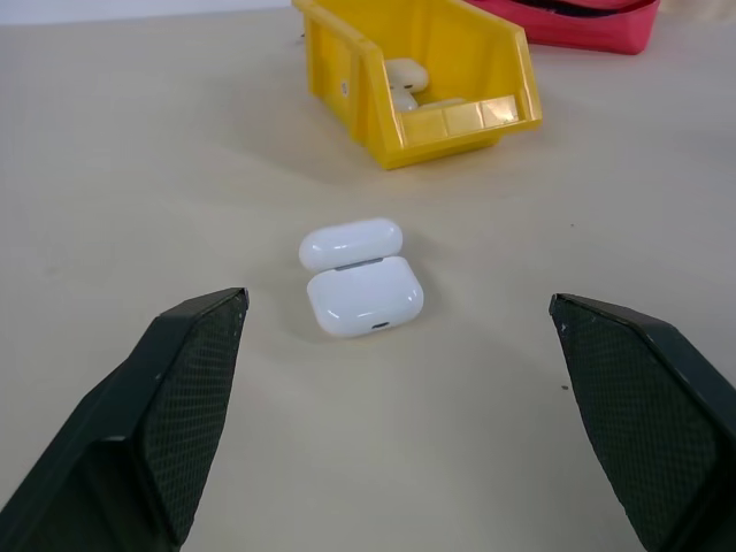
real distance the spot at <424, 59> to the spot at <414, 313>: 26.9 centimeters.
depth to the spot at <424, 59>: 37.9 centimeters.
sensor-to-spot at <414, 313> distance: 20.4 centimeters.
